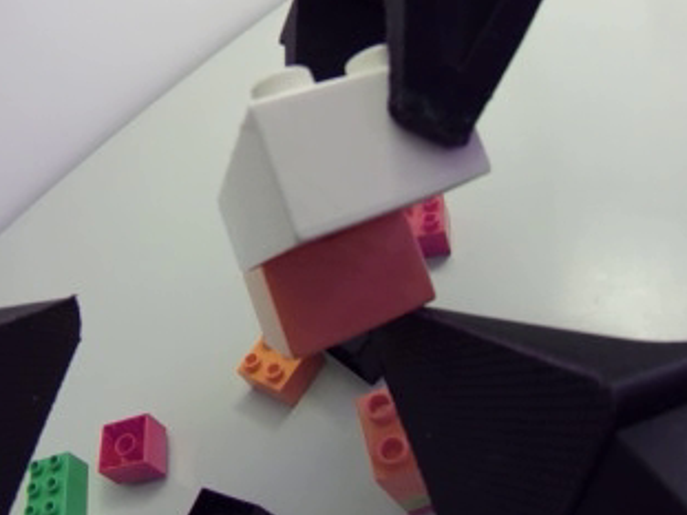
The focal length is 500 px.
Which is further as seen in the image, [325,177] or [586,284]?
[586,284]

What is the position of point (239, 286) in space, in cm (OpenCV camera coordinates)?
(-6.9, 2.0, 33.0)

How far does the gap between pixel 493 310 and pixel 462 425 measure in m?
0.179

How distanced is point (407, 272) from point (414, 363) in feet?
0.074

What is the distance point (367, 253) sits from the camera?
8.8 cm

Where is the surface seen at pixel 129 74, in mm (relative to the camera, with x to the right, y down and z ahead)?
(-300, -260, 632)

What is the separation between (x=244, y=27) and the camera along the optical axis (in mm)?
748

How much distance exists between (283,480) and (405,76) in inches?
8.31

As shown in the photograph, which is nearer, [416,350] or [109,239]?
[416,350]

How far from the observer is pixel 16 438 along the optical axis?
7.1cm

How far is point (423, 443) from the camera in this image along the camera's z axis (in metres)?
0.095

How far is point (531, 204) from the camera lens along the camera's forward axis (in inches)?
11.31

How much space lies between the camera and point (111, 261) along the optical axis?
406 millimetres

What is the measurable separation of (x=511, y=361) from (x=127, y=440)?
23.8 cm

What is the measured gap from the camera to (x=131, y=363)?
1.022 ft

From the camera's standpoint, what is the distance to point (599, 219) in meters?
0.260

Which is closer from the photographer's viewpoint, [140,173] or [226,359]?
[226,359]

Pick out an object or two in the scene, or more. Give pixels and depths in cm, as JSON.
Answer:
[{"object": "salmon-red brick", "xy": [347, 279], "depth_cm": 8.7}]
